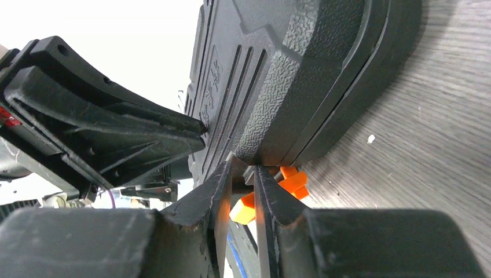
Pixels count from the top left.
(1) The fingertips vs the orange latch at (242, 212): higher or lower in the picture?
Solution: higher
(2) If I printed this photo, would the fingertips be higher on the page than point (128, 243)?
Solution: yes
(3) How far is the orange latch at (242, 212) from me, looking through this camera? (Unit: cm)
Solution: 16.3
